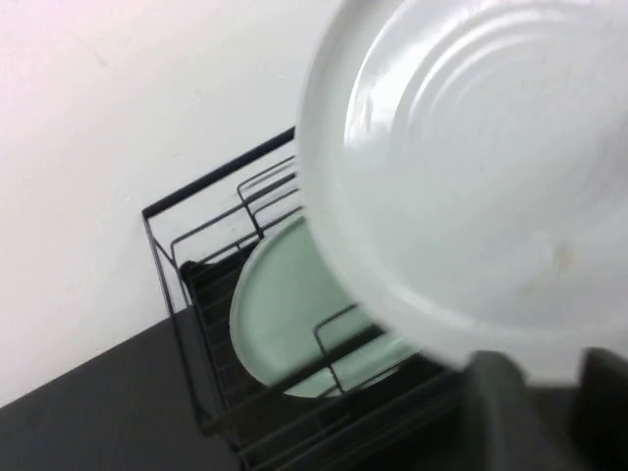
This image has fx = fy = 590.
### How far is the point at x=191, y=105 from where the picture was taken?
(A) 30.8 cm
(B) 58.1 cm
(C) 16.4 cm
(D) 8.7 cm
B

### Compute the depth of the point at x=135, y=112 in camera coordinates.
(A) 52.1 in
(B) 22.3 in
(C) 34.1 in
B

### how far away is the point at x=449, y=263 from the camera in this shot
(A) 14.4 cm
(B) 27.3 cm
B

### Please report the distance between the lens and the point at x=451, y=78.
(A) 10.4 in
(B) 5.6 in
A

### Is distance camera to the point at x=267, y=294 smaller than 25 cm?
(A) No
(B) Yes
A

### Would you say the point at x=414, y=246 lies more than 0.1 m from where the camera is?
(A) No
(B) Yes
B

